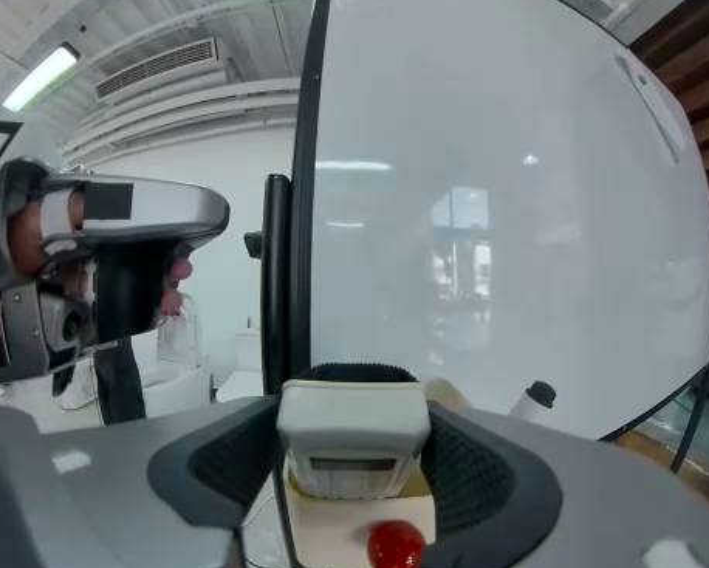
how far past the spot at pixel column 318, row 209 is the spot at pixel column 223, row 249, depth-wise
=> From the viewpoint, the spot at pixel column 223, row 249 is farther than the spot at pixel column 318, row 209 by approximately 1721 mm.
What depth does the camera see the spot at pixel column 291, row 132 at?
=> Along the camera's viewing axis, the spot at pixel column 291, row 132 is 1896 mm out.
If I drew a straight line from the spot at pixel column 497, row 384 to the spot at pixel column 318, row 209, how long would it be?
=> The spot at pixel column 497, row 384 and the spot at pixel column 318, row 209 sit about 235 mm from each other.
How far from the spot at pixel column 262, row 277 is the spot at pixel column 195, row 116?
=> A straight line from the spot at pixel column 195, row 116 to the spot at pixel column 262, row 277 would be 2398 mm long.
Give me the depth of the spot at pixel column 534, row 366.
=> The range from the camera to the spot at pixel column 534, row 366 is 203 mm.
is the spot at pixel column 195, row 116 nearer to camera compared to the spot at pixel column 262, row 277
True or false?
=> False
